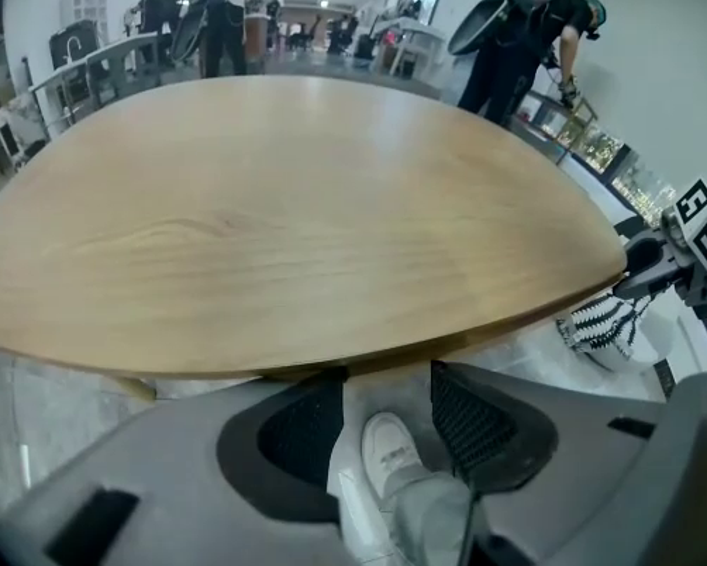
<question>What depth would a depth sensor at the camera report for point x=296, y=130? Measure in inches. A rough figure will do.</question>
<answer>5</answer>
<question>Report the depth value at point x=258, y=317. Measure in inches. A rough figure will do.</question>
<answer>3</answer>
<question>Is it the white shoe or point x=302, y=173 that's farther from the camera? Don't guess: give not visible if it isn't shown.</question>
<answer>white shoe</answer>
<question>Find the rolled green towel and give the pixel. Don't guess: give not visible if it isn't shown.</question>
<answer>not visible</answer>
